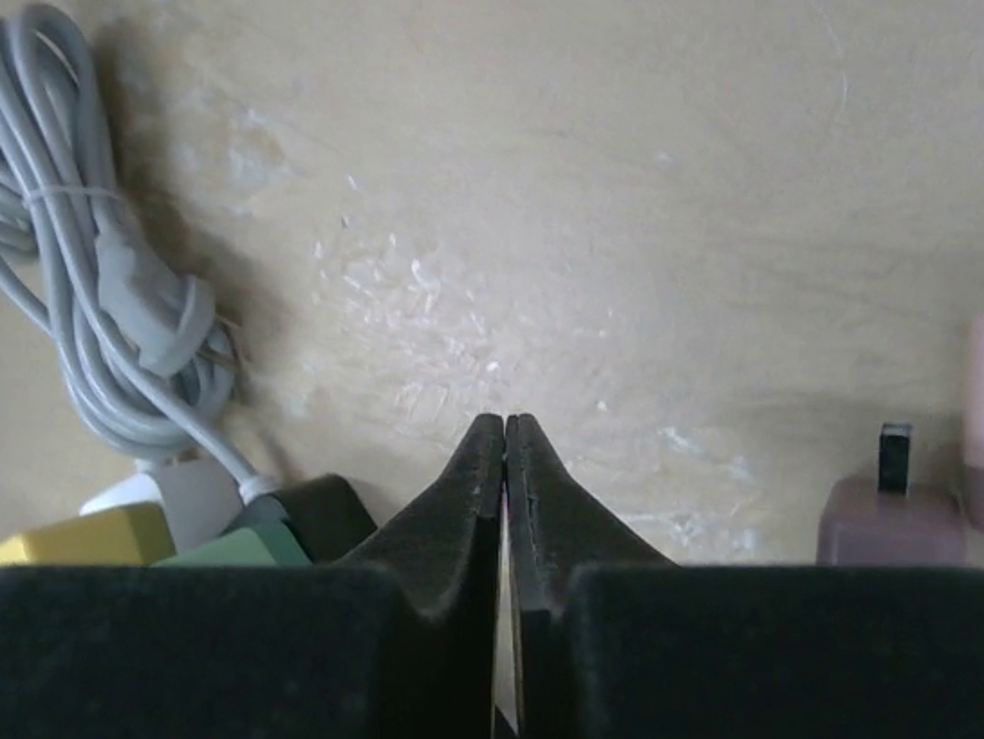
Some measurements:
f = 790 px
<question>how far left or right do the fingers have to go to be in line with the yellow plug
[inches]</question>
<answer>left: 4.6</answer>
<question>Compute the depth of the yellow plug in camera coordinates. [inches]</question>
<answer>9.3</answer>
